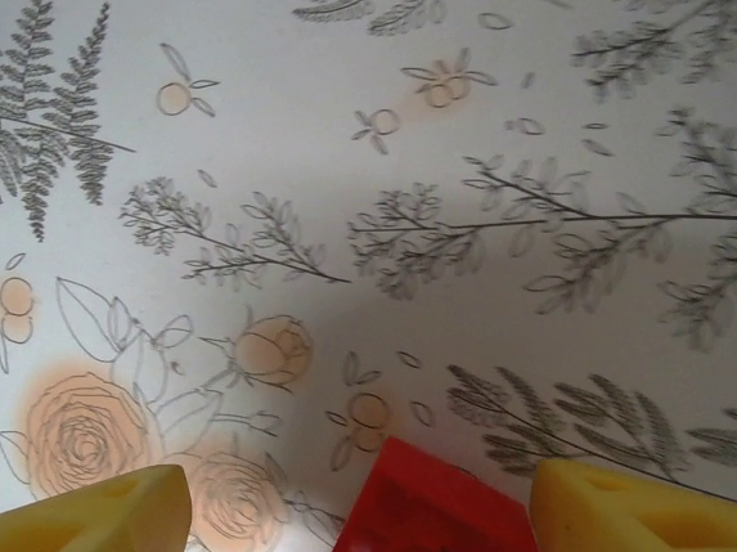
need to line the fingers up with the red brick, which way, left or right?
Right, judging by the image.

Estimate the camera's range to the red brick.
3.4 in from the camera.

